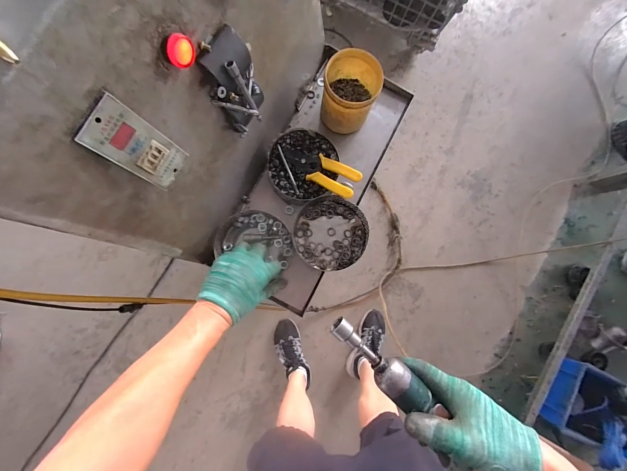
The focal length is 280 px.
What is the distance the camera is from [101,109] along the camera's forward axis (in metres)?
0.25

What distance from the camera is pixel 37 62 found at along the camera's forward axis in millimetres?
208

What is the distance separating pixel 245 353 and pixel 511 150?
155.5 centimetres

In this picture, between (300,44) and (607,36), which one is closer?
(300,44)

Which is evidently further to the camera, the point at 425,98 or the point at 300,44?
the point at 425,98

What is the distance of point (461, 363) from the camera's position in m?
1.27

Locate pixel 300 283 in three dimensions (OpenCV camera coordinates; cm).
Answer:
(-2.4, 9.1, 54.0)

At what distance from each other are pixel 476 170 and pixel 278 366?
1350 mm

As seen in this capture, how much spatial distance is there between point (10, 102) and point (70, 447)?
283 millimetres

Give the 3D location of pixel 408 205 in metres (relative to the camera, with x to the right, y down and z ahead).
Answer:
(0.458, -0.145, 1.352)

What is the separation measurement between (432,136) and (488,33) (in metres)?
0.72

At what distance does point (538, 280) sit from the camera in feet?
4.48

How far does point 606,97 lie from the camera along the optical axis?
1528mm

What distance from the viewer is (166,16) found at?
273 mm

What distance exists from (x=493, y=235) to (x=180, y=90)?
1.48 metres

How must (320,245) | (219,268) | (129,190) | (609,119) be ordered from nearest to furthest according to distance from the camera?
(129,190) < (219,268) < (320,245) < (609,119)

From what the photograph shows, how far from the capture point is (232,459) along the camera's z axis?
1.19m

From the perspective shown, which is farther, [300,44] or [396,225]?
[396,225]

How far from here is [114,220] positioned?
31.8 centimetres

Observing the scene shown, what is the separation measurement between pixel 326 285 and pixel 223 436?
761 millimetres

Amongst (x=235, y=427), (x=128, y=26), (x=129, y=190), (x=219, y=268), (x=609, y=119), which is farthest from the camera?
(x=609, y=119)

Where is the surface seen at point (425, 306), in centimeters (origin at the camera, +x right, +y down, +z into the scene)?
(51.0, 32.5, 128.5)

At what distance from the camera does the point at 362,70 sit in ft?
1.74
